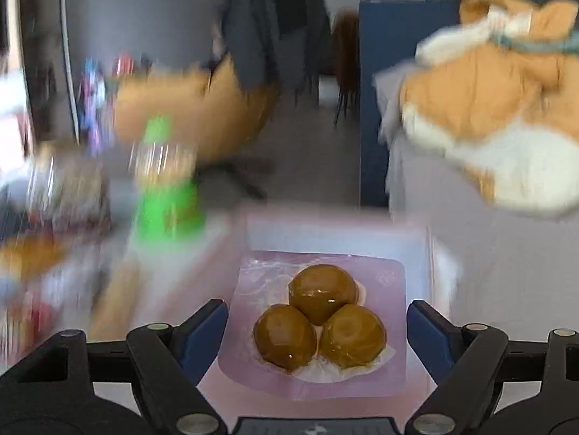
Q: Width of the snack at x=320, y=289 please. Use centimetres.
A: About 2.3 cm.
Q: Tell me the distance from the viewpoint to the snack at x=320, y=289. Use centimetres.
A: About 14.0 cm.
